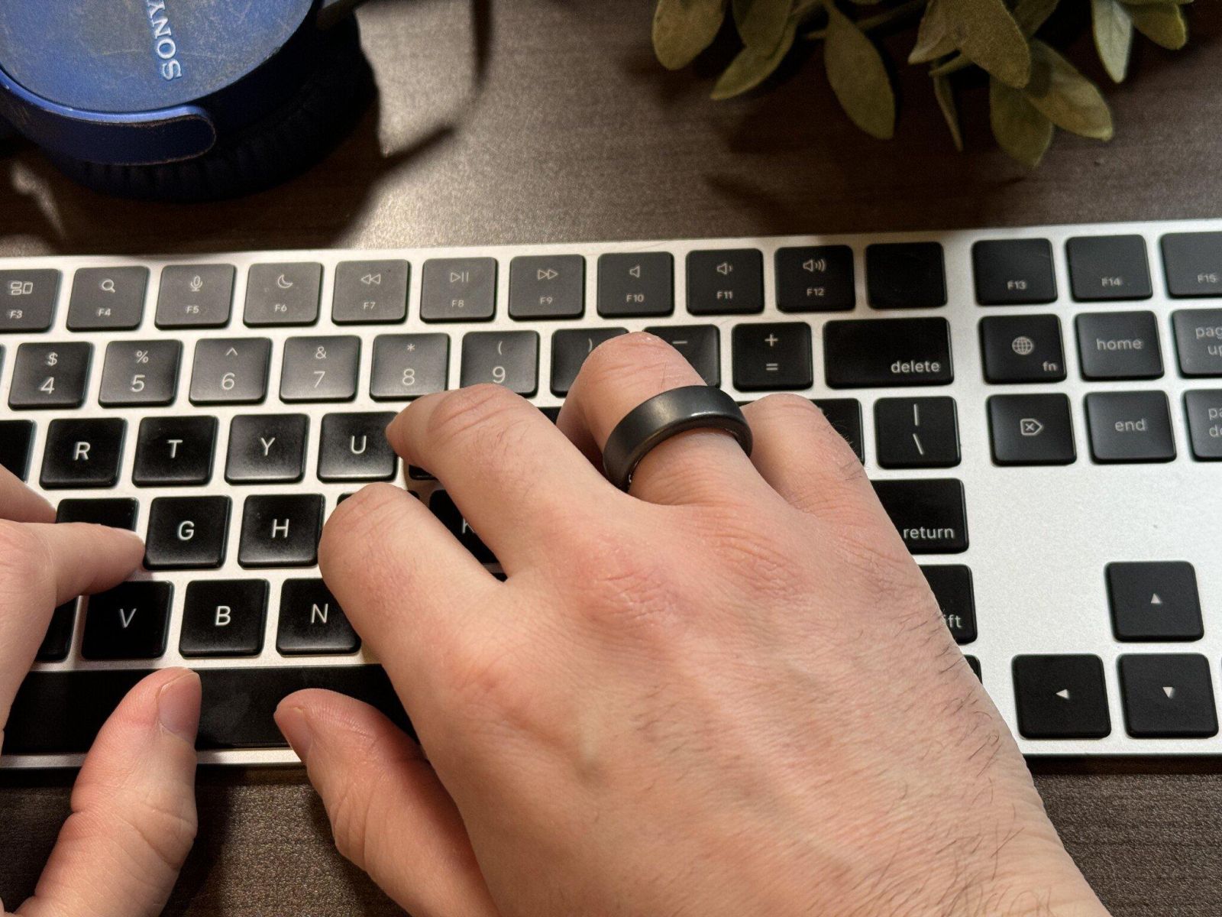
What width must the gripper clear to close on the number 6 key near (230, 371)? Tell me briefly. Looks like 1.8 cm.
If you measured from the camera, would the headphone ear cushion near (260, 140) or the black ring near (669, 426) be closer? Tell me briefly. The black ring is closer.
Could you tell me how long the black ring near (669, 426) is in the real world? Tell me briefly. close to 2.5 cm
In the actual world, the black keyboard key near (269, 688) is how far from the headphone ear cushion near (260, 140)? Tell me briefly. Somewhere around 11.5 cm.
